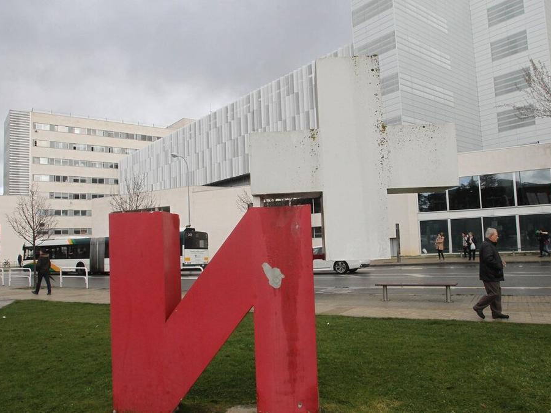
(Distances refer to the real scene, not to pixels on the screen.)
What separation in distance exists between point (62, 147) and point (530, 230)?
68.7 meters

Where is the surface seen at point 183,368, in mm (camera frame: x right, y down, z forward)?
(-804, 1414, 4030)

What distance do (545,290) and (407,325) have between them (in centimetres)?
704

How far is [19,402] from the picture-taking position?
461 centimetres

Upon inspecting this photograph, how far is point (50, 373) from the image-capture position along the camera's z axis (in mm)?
5726

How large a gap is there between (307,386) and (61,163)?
79.6 meters

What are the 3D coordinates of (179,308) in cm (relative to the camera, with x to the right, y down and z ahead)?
(-85, 89, 407)

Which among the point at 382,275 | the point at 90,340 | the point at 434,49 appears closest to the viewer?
the point at 90,340

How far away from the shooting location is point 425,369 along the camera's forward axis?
17.5ft

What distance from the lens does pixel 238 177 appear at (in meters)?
56.2

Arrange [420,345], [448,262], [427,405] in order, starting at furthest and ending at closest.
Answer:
[448,262]
[420,345]
[427,405]

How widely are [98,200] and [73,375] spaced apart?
5505cm

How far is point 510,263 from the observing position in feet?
79.9

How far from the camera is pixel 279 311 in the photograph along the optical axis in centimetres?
386

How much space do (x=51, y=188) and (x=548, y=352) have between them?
7829 cm

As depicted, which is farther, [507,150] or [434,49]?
[434,49]

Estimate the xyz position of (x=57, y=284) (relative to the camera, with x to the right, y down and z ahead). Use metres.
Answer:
(-11.61, 4.18, 24.52)

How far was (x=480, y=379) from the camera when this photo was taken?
4895mm

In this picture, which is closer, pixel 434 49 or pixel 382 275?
pixel 382 275

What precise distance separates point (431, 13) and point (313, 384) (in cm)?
4871

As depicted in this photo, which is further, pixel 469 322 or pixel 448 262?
pixel 448 262

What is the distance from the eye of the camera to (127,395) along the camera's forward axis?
4117 millimetres

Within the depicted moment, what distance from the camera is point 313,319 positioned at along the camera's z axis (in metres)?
3.90
